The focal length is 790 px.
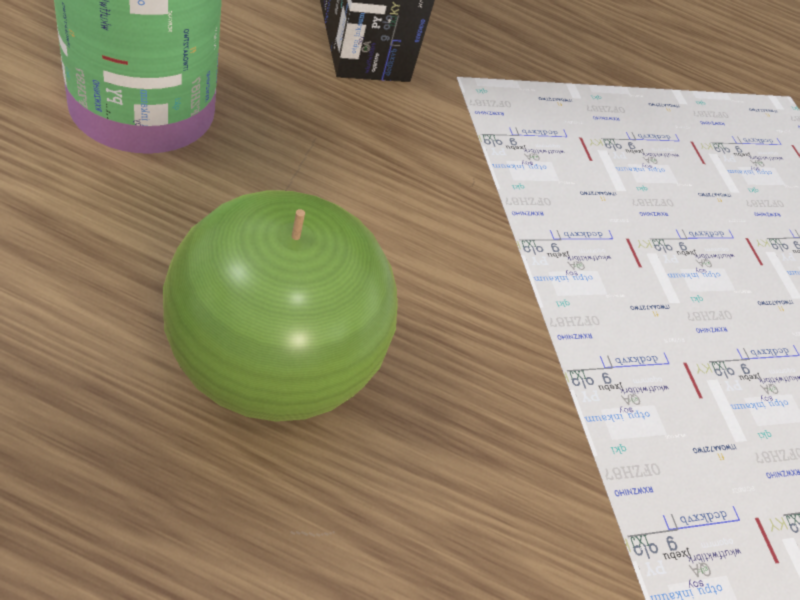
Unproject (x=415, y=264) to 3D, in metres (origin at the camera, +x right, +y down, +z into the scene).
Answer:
(0.006, -0.014, 0.322)

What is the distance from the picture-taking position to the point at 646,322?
332 millimetres

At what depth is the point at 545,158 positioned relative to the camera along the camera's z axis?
380 millimetres

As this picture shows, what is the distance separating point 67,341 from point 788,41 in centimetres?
46.7

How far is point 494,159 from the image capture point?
37.1 cm

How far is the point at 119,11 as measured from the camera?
271 millimetres

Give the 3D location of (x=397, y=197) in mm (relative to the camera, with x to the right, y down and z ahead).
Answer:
(-1, -44, 342)

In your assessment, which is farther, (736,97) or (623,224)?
(736,97)

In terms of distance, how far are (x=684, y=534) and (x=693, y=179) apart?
192 mm

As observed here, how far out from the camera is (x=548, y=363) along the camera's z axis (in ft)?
1.010

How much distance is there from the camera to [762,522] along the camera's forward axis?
0.287 m

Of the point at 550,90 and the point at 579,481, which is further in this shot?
the point at 550,90

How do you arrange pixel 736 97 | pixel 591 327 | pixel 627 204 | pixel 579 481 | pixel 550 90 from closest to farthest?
pixel 579 481 → pixel 591 327 → pixel 627 204 → pixel 550 90 → pixel 736 97

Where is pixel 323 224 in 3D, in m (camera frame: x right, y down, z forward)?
(-0.023, -0.022, 0.234)

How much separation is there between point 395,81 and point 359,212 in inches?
3.62

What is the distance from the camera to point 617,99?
1.388 feet

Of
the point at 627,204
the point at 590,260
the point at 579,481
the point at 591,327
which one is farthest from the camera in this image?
the point at 627,204

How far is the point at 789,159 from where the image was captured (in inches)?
16.81

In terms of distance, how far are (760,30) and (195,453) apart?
1.463ft

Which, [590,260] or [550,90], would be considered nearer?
[590,260]

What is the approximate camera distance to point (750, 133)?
43.3 centimetres

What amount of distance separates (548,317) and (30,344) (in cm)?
19.2
